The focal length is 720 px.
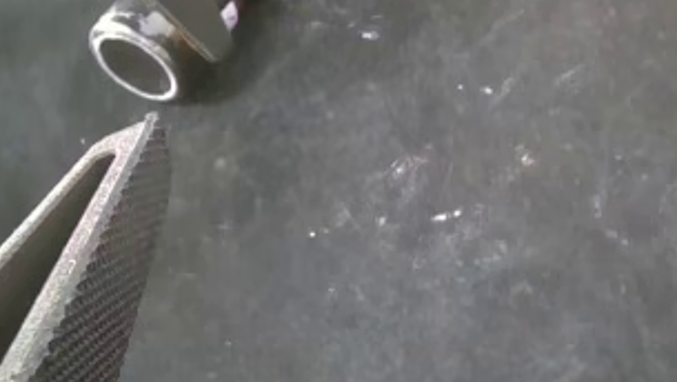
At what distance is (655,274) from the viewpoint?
23.3 centimetres

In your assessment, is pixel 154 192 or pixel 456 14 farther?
pixel 456 14

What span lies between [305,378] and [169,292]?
0.242 ft

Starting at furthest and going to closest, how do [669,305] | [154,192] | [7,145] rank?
1. [7,145]
2. [669,305]
3. [154,192]

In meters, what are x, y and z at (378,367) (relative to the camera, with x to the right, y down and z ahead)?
(0.014, 0.062, 0.254)

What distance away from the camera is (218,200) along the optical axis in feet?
1.028

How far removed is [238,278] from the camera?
292 millimetres

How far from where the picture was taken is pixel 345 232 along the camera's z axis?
0.932ft

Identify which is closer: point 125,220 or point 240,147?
point 125,220

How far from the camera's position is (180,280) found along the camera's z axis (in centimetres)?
30.2

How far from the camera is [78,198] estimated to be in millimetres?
121

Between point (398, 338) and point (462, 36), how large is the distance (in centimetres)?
13.1

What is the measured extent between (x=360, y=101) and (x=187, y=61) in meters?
0.083

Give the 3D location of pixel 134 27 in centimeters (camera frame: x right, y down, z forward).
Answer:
(-8.7, -7.0, 31.2)

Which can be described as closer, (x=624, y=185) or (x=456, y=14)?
(x=624, y=185)

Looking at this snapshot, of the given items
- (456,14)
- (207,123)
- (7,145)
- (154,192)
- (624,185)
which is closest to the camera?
(154,192)

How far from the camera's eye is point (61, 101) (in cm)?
37.7

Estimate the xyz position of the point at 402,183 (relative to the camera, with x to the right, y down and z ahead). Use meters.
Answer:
(0.026, -0.003, 0.284)

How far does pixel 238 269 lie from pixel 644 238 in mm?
155

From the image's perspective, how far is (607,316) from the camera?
233 millimetres

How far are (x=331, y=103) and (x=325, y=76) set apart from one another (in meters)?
0.016

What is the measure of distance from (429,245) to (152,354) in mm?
119

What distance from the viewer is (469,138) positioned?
0.282 metres
